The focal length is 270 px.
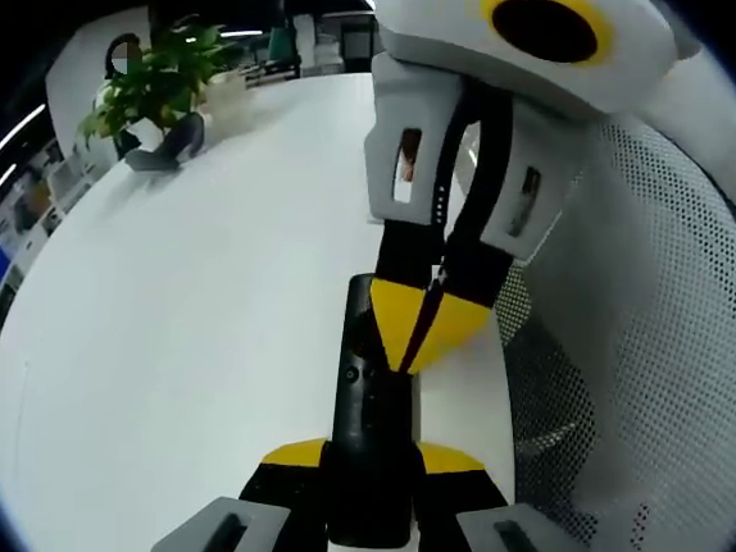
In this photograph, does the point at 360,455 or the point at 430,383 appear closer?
the point at 360,455

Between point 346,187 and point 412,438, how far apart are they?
23.8cm

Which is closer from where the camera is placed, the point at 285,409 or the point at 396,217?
the point at 396,217

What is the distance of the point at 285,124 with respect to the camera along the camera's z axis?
45.8 cm

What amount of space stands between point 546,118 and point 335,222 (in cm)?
18.8

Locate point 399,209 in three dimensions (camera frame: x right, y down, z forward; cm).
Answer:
(1.2, -2.5, 9.9)

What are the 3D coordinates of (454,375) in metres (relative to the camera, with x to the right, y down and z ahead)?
(0.050, 0.057, 0.142)

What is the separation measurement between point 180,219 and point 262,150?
0.176 m

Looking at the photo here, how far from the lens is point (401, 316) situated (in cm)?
11.3

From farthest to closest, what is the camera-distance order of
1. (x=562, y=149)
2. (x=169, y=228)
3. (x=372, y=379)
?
(x=169, y=228) → (x=372, y=379) → (x=562, y=149)

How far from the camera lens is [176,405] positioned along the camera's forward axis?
128 mm

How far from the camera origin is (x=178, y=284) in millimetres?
195

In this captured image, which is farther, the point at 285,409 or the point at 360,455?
the point at 285,409

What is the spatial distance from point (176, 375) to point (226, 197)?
213 millimetres

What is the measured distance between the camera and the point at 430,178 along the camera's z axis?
0.093 m

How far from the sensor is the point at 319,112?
50.5cm

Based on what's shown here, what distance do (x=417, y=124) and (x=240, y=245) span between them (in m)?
0.189

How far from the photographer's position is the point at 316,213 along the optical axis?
0.244 meters

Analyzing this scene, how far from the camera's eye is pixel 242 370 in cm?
14.7

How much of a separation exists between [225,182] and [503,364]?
0.363 meters

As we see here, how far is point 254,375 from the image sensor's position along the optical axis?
0.475 ft

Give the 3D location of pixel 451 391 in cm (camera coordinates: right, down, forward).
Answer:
(4.7, 6.4, 13.6)

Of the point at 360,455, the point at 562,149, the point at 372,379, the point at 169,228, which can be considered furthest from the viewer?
the point at 169,228
